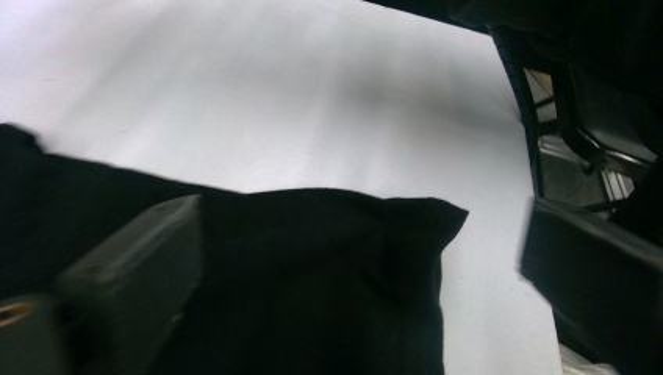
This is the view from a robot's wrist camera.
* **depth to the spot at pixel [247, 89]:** 230 millimetres.
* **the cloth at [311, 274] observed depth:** 166 millimetres.
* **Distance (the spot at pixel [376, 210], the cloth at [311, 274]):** 51 millimetres.
